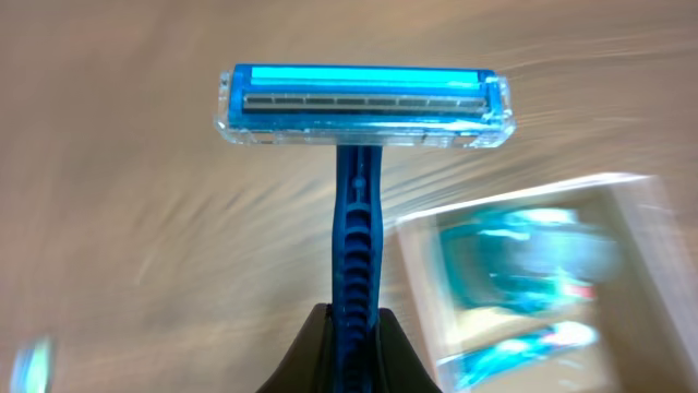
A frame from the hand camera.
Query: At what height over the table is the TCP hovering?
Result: I'd estimate 24.6 cm.
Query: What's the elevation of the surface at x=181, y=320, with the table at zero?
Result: Its height is 0.0 cm.
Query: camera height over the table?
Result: It's 34.7 cm up.
